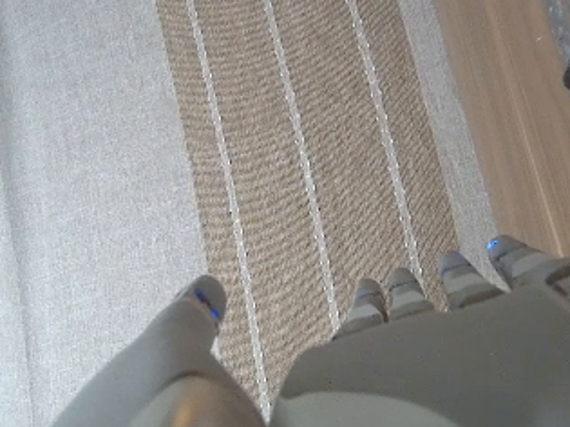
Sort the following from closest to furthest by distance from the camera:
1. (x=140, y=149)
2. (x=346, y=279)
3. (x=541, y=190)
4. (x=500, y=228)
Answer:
(x=541, y=190)
(x=500, y=228)
(x=346, y=279)
(x=140, y=149)

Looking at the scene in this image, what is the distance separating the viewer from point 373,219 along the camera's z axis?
0.492 m

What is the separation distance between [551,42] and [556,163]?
0.075 metres

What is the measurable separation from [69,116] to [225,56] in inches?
10.20

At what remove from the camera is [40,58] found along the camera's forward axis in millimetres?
632

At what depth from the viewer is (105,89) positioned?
59.8cm

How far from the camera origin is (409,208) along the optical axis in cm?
48.2

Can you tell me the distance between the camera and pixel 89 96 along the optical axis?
60.5 cm

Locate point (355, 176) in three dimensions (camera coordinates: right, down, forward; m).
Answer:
(0.089, -0.042, 0.500)

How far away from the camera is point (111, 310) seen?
22.59 inches

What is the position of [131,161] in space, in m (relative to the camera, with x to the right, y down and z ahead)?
(-0.221, -0.068, 0.580)

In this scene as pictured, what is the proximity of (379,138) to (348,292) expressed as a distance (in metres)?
0.179

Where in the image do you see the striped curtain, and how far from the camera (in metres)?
(288,87), 0.528 metres

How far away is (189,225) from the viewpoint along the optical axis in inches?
21.72

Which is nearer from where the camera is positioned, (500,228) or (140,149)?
(500,228)

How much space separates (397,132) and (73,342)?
52.7 cm

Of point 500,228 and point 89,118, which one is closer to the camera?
point 500,228

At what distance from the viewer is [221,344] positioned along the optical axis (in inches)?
20.88
